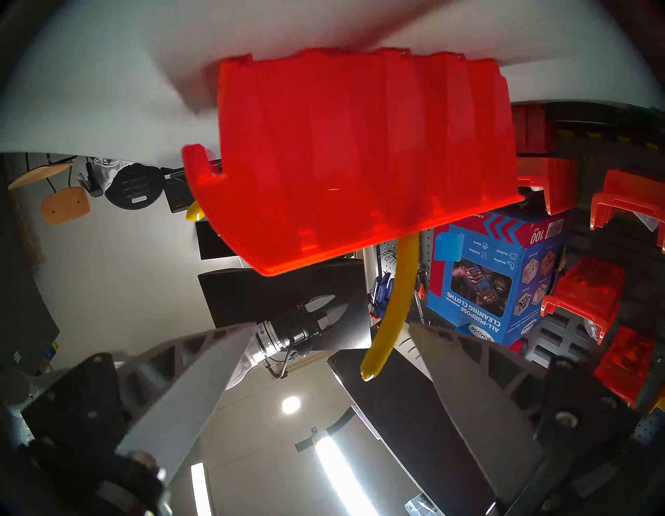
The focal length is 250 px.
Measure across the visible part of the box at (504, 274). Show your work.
Actual span: about 21.0 cm
Endpoints: (431, 266), (550, 280)
Span in pixels = sqrt((550 - 431)^2 + (280 - 266)^2) = 120 px
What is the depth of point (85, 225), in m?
1.96
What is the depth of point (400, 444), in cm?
73.7
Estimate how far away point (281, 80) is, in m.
0.08
